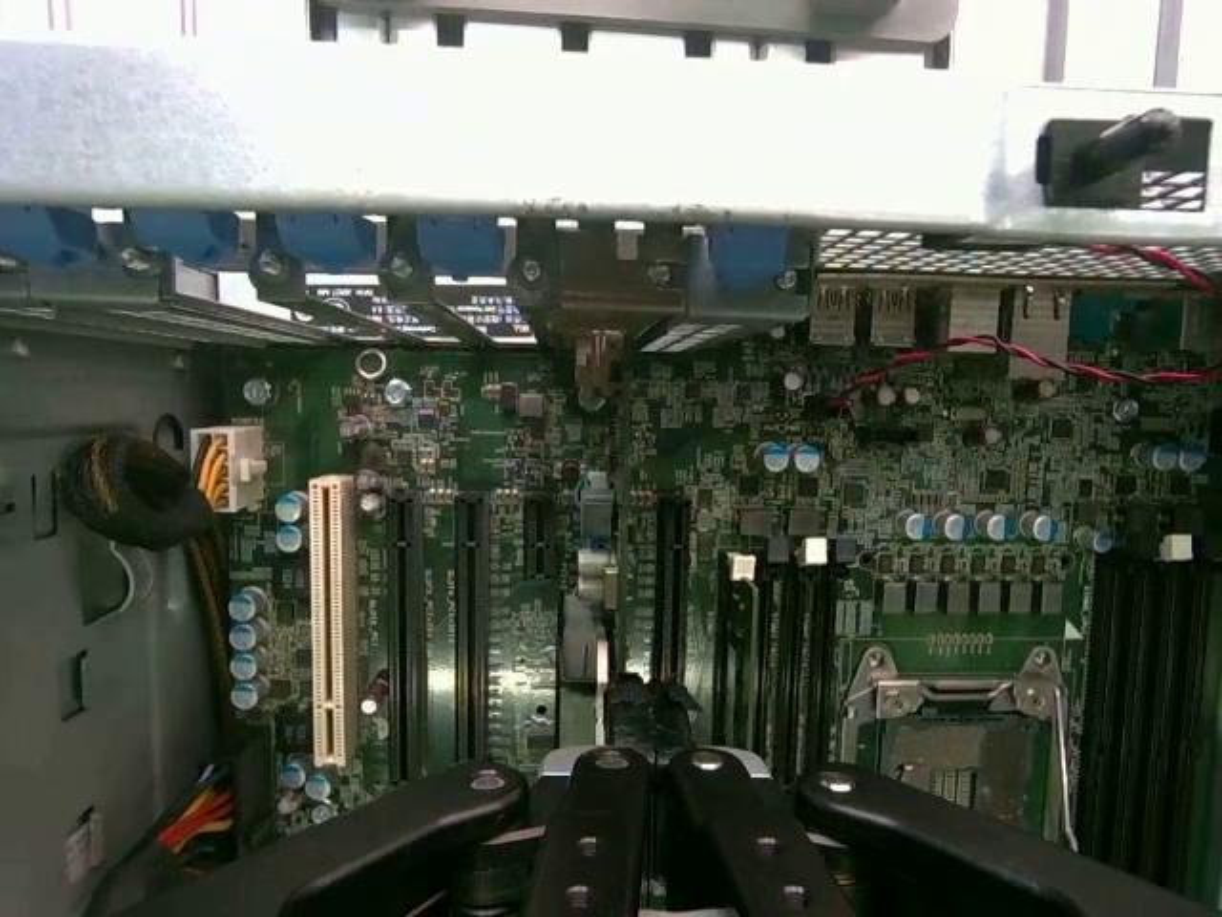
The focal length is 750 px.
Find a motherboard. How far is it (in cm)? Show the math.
Location: (854, 564)
Endpoints: (230, 574), (1116, 587)
Size in the image = √((1116 − 230)² + (587 − 574)²) = 886 px
Real size ≈ 27.9 cm
Depth = focal length × real size / size in the image = 750 × 27.9 / 886 = 23.6 cm
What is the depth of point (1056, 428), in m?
0.238
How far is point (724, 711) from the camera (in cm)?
23.8
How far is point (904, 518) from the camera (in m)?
0.234
